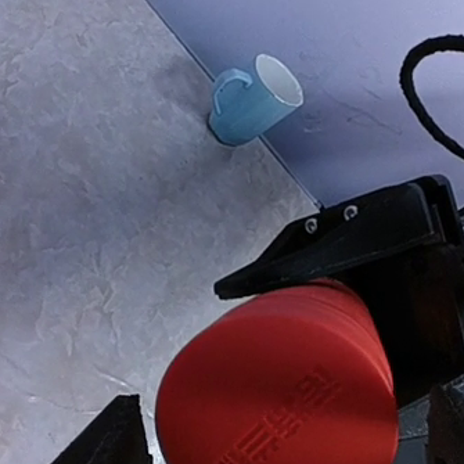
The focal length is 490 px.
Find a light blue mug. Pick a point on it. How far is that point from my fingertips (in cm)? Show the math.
Where the fingertips would meet: at (287, 417), depth ~ 9.4 cm
Light blue mug: at (256, 97), depth ~ 58.0 cm
Ahead = object depth - fingertip depth = 58.0 - 9.4 = 48.6 cm
Right of the fingertips ~ -3.0 cm
Down from the fingertips ~ -14.3 cm
Straight-line distance = sqrt(ahead**2 + right**2 + down**2) = sqrt(48.6**2 + (-3.0)**2 + (-14.3)**2) = 50.7 cm
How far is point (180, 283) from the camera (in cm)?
47.2
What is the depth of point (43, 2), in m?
0.530
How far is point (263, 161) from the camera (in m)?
0.694
